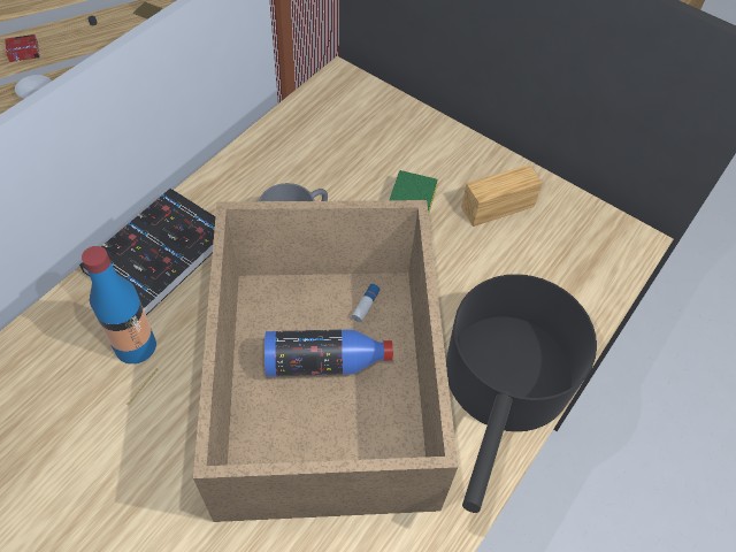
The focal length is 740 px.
Estimate how far from the lens the bottle at (x=119, y=308) is. (Unit: cm) Leave out the unit.
Answer: 98.5
Compared with the block at (x=500, y=194), is the spot at (x=421, y=236) farther from the camera? Reply YES or NO.
Answer: NO
What is the depth value of the book at (x=161, y=246)? (Unit: cm) Leave out the unit.
Answer: 119.5
What's the z-distance of the pot at (x=516, y=358) from the camera? (Unit: cm) Leave out the unit.
Answer: 112.5
Does the camera see the spot at (x=689, y=461) at a greater distance than the spot at (x=209, y=409)? Reply YES or NO.
Answer: YES
What's the range from the camera to the spot at (x=560, y=319)? (Unit: cm) Leave out the unit.
Answer: 110.6
